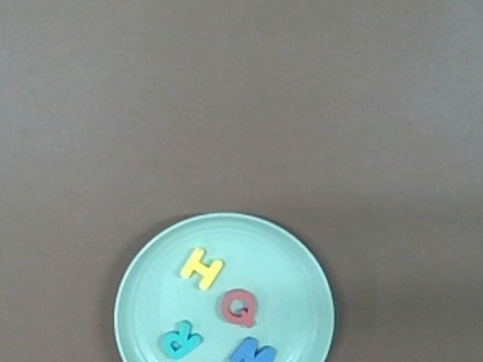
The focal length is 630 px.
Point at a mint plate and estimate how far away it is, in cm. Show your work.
Position in the image: (291, 274)
Opposite edges: (115, 318), (333, 318)
Span in the image = 333 - 115 = 218 px
Physical span ≈ 19.9 cm
Distance = focal length * physical span / span in the image = 630 * 19.9 / 218 = 57.5 cm
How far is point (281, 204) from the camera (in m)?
0.585
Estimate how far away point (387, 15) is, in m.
0.559
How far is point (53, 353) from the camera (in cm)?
60.6
